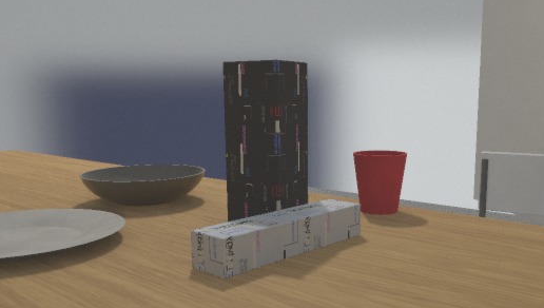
the plate near (10,235) range from camera	0.619 metres
point (260,130) depth value	0.625 metres
spatial distance the bowl near (146,189) to the cup near (380,180)	0.313 metres
the box near (266,136) distance from lens	0.623 metres
